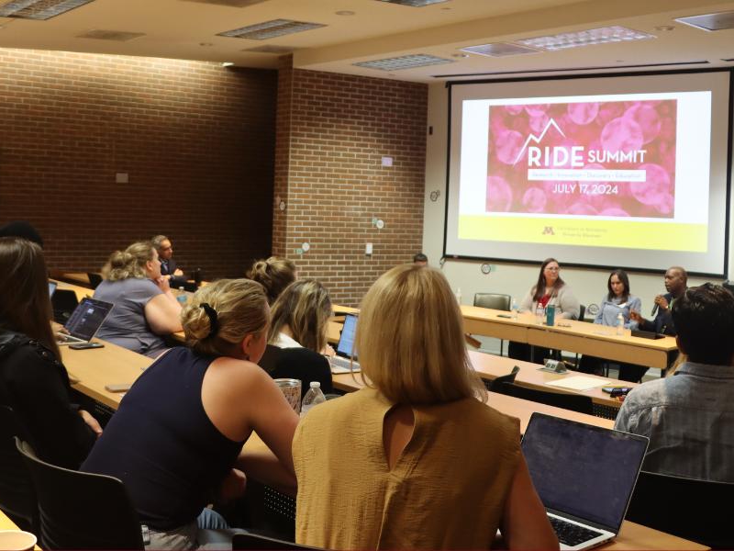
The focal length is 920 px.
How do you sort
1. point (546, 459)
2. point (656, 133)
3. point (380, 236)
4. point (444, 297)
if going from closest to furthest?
point (444, 297)
point (546, 459)
point (656, 133)
point (380, 236)

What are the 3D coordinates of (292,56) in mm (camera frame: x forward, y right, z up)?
(10204, -832, 2434)

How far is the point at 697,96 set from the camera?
9.19 metres

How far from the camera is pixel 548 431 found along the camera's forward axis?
2351mm

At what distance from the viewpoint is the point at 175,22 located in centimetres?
821

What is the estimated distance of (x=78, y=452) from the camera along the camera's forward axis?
2927 mm

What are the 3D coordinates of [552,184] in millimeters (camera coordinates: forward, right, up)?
(10295, 2047, 1008)

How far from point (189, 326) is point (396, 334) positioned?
857mm

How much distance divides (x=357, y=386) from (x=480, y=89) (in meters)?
6.91

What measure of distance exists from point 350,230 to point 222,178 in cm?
220

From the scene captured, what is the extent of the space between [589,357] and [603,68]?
3321 mm

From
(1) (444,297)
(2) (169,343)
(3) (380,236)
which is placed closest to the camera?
(1) (444,297)

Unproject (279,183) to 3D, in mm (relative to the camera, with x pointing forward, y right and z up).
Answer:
(10468, -1001, 1053)

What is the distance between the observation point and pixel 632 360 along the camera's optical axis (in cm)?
674

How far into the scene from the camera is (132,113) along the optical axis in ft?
36.6

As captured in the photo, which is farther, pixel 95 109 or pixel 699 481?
pixel 95 109

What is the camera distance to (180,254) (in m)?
11.8

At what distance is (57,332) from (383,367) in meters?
3.82

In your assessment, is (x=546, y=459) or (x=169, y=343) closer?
(x=546, y=459)

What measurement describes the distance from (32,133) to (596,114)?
6.36 meters

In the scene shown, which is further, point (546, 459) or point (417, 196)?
point (417, 196)

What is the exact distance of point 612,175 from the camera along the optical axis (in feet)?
32.4

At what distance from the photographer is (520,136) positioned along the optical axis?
34.3 feet
